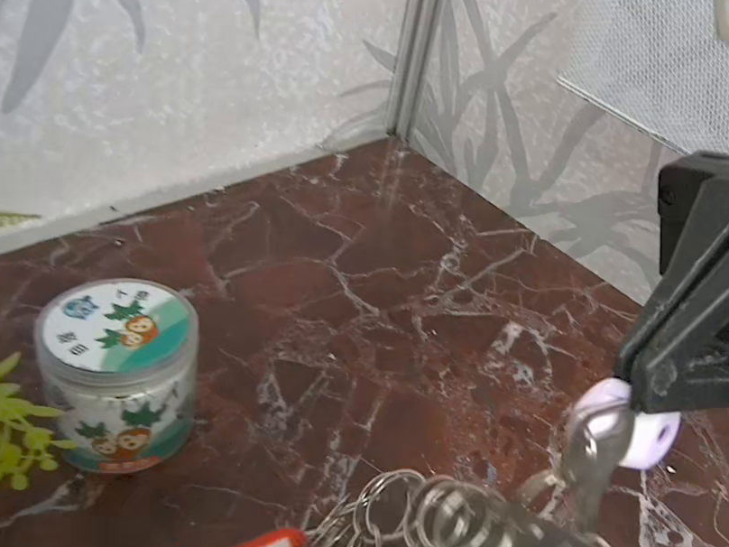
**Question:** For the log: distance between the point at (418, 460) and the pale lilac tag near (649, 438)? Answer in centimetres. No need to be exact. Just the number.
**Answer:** 34

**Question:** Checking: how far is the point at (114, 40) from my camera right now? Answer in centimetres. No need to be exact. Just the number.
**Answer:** 60

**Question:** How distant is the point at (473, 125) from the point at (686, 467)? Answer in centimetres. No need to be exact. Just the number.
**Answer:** 52

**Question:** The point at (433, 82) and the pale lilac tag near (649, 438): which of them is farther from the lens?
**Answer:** point at (433, 82)

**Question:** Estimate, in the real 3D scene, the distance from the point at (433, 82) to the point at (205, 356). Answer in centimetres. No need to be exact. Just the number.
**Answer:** 52

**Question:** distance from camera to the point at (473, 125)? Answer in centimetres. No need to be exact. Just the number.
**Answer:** 85

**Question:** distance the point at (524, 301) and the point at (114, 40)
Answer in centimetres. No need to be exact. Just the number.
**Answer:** 44

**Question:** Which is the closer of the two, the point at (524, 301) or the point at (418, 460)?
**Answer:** point at (418, 460)

